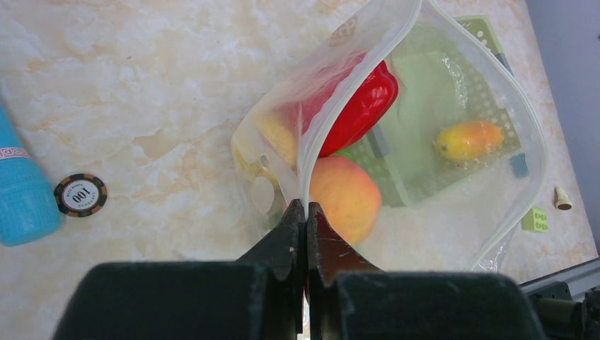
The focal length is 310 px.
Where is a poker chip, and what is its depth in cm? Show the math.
Pixel: (80, 191)
Opposite edges: (80, 173), (80, 217)
Size in pixels = 217 − 173 = 44 px
True size ≈ 3.9 cm
Depth = focal length × true size / size in pixels = 310 × 3.9 / 44 = 27.5 cm
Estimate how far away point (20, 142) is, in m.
0.250
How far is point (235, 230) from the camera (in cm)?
32.6
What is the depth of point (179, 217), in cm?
30.6
